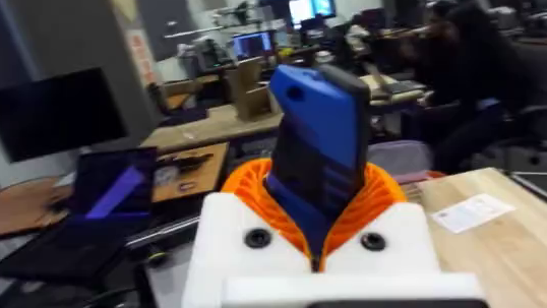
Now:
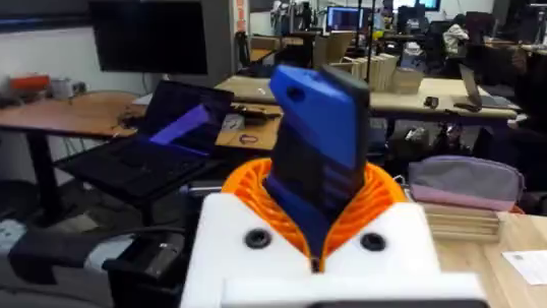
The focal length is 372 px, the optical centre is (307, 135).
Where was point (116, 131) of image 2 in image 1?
[46, 219]
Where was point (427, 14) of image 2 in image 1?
[327, 22]
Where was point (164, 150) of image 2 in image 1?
[103, 223]
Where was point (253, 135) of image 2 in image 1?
[191, 181]
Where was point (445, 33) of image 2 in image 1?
[348, 34]
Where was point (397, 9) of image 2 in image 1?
[298, 24]
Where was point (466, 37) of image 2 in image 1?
[367, 34]
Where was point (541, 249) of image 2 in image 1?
[459, 202]
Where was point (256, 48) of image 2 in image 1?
[172, 95]
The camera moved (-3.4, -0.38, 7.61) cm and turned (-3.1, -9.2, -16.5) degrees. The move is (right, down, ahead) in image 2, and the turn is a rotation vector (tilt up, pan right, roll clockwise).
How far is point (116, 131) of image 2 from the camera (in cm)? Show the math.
In image 1: (46, 219)
Lens distortion: small
With the camera's turn undone = (46, 219) rotated by (3.1, 9.2, 16.5) degrees = (119, 130)
Parallax in x = 119 - 116 = 3 px, too small to triangulate
Depth ≈ 146.1 cm
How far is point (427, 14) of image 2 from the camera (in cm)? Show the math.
In image 1: (327, 22)
Lens distortion: small
With the camera's turn undone = (327, 22) rotated by (3.1, 9.2, 16.5) degrees = (424, 16)
Parallax in x = 424 - 427 = -3 px, too small to triangulate
Depth ≈ 605.2 cm
